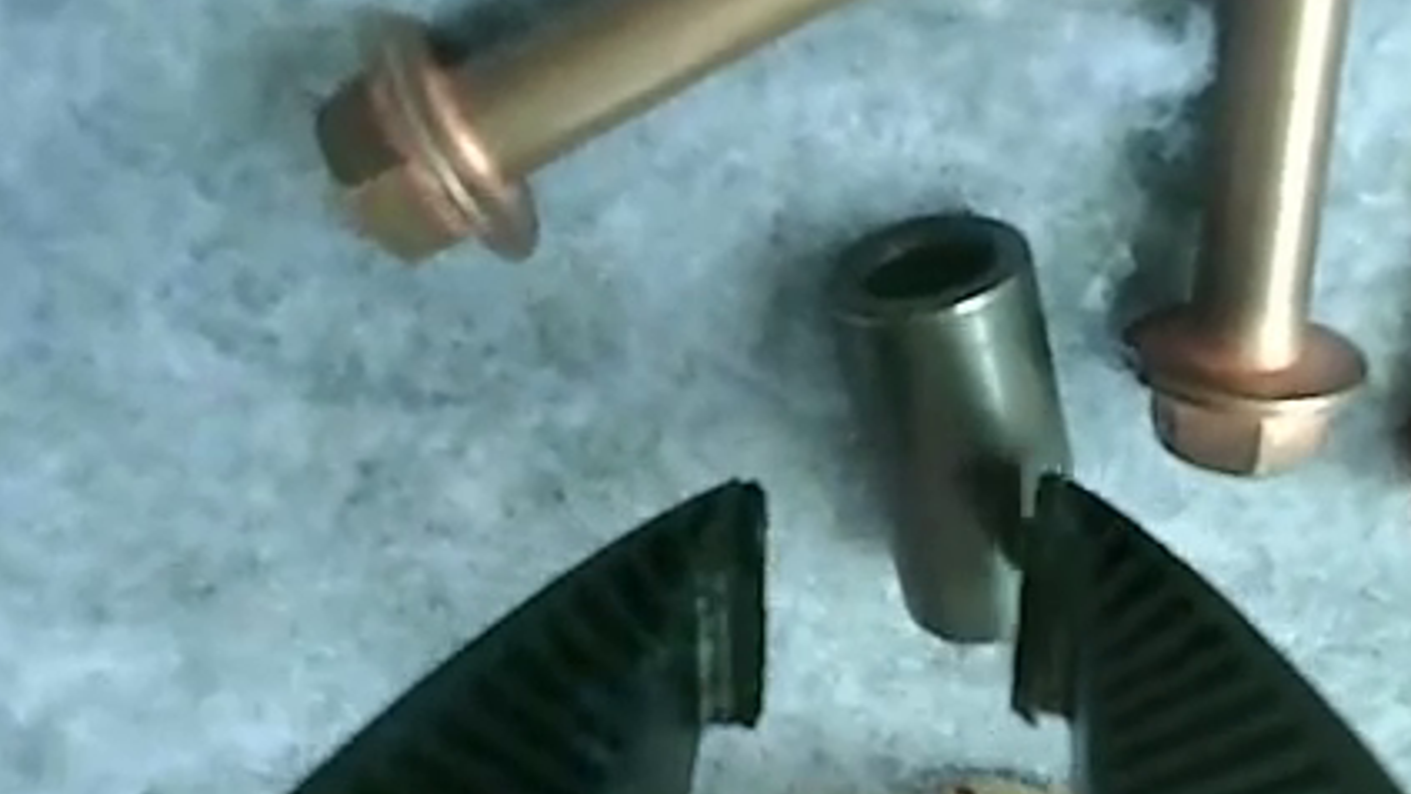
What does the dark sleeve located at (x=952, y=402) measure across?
I'd estimate 1.7 cm.

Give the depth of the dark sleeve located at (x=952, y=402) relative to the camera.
Around 12.1 cm.

